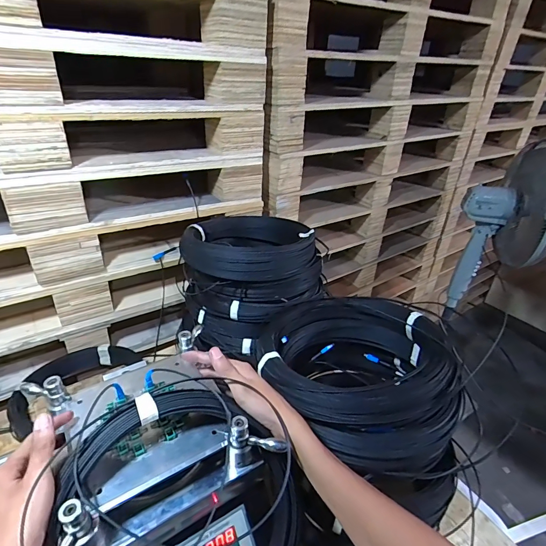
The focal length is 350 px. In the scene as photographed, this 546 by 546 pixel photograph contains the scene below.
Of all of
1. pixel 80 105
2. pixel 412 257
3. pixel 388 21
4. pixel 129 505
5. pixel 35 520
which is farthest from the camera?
pixel 412 257

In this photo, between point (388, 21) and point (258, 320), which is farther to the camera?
point (388, 21)

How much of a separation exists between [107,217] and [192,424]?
0.584 meters

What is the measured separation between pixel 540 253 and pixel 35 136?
4.531 ft

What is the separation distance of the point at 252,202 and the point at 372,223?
1.916 feet

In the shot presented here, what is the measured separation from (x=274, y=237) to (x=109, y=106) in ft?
1.528

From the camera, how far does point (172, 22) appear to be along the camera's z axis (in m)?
1.033

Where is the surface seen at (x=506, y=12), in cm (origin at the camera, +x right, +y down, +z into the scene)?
(78.0, -86.9, 117.9)

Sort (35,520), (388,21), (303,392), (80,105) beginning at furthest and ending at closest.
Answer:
(388,21) → (80,105) → (303,392) → (35,520)

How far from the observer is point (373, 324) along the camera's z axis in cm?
69.5

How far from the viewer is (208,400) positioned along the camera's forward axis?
0.422 metres

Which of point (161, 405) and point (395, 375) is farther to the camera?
point (395, 375)

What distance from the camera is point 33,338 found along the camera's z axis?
0.836m

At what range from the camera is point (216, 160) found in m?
0.883

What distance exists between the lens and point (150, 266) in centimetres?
91.0

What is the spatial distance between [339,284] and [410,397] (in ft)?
3.513

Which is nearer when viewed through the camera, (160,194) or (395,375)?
(395,375)

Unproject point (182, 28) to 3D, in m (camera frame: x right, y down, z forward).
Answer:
(-0.270, -0.734, 1.061)

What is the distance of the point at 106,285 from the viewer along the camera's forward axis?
86.5 cm

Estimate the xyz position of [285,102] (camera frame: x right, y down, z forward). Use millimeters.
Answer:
(33, -441, 915)

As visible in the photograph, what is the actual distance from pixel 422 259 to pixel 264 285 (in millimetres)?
1264

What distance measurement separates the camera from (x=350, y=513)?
1.241 feet

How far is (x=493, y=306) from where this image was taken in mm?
2525
